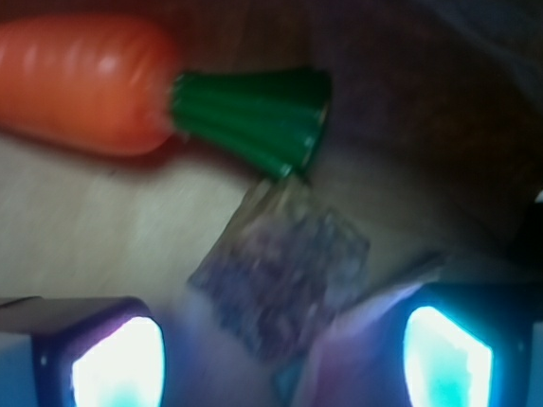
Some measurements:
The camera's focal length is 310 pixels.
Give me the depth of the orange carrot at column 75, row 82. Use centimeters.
5.9 cm
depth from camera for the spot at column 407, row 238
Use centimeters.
8.1 cm
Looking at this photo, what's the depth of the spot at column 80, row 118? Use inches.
2.4 in
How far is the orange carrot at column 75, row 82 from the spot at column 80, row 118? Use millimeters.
7 mm
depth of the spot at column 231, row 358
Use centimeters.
7.1 cm
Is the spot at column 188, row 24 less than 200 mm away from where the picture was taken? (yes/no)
yes
